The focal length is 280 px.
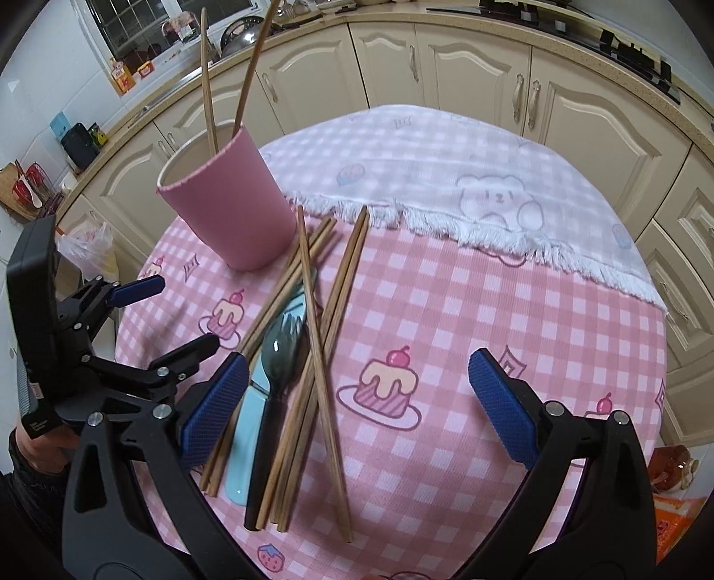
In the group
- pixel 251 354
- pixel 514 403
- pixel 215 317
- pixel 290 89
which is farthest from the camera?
pixel 290 89

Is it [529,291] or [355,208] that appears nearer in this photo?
[529,291]

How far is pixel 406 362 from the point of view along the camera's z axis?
16.7 centimetres

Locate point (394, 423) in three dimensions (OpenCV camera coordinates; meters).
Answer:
(0.021, 0.090, 0.149)

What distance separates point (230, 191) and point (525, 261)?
8.58 inches

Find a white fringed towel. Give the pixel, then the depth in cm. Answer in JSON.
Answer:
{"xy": [446, 170], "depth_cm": 24.0}

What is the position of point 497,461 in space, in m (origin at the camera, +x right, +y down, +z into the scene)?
(0.082, 0.111, 0.120)

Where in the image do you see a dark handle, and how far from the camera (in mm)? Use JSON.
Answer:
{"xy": [279, 357], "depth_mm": 175}

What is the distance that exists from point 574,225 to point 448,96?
0.76 m

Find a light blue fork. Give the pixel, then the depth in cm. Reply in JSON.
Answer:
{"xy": [243, 446], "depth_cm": 15.1}

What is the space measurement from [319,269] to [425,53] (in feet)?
2.77

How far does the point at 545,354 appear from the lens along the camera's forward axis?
145 millimetres

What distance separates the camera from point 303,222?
0.24m

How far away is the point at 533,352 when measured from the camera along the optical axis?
0.485 ft

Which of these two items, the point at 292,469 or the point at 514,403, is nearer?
the point at 514,403

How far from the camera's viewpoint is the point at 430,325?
0.576 feet

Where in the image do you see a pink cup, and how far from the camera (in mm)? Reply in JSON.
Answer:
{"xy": [232, 205], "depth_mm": 176}

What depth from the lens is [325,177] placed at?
0.896 ft

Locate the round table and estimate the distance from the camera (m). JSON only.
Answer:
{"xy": [513, 286], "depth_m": 0.174}

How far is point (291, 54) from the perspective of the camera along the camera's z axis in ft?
2.62

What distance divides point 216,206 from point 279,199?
62mm

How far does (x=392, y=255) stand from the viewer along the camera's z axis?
0.686 feet
